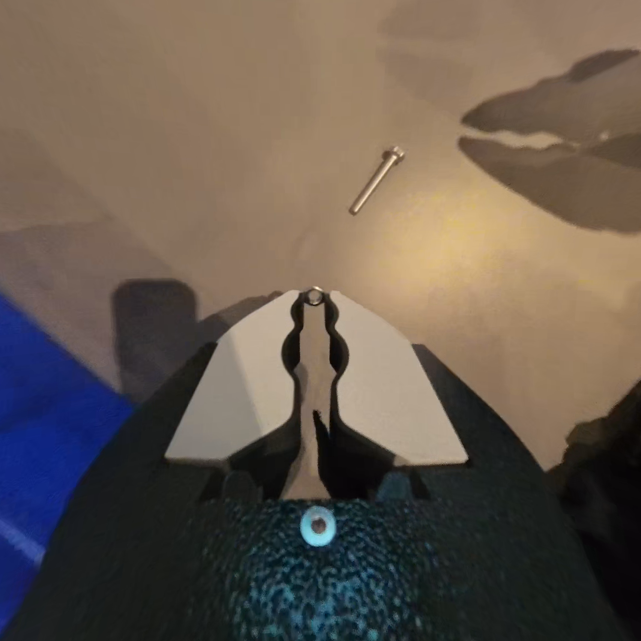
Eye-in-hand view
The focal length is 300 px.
Find the depth of the surface at 268,473. I need it in centimeters.

7.4 cm

I'd like to know how much farther the surface at 173,263 is than the surface at 519,448 from where the camera is. I need it in centimeters.

12.4 cm

Does the surface at 601,424 lie farther from the camera than the surface at 72,531? True or false?

true

The surface at 249,421 — depth (centimeters)?

7.2 cm

Using depth, how far is the surface at 268,473 from the surface at 601,424 (centimeters)?

26.3 cm

Camera-to-surface at 529,327 range (centimeters)?

21.0 cm

How distant is the surface at 529,327 from the surface at 519,448 (centimeters)?

17.5 cm

